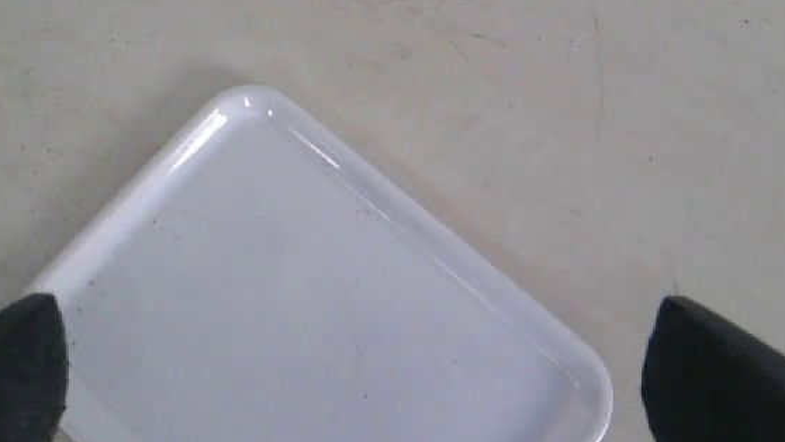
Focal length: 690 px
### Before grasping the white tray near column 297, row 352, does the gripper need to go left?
yes

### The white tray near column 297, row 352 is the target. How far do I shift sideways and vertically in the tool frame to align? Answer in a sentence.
Aligning the claw with the white tray near column 297, row 352 in the gripper's frame takes 3.1 centimetres to the left and 14.0 centimetres down.

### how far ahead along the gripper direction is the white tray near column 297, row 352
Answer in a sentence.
Measured along the approach axis, the fingertips are short of the white tray near column 297, row 352 by 19.0 centimetres.

